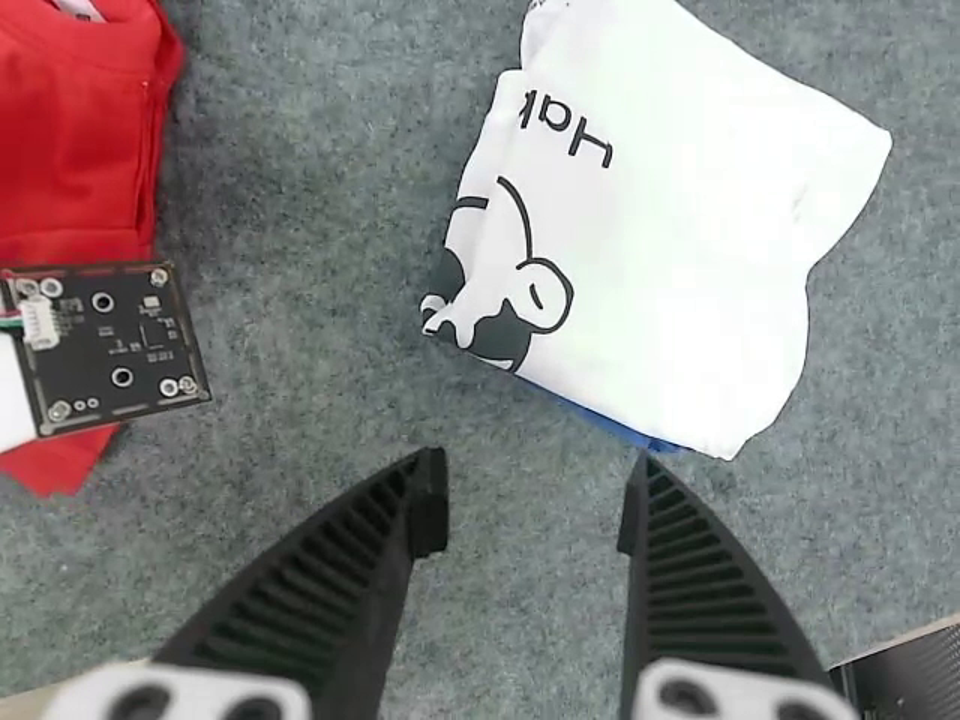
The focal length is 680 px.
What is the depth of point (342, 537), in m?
0.10
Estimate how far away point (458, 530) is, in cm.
28.5
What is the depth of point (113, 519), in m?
0.26
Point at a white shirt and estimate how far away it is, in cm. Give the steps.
Pixel: (660, 255)
Edges: (577, 409), (725, 37)
Span in the image = √((725 − 577)² + (409 − 37)²) = 400 px
True span ≈ 15.6 cm
Depth = focal length × true span / span in the image = 680 × 15.6 / 400 = 26.5 cm
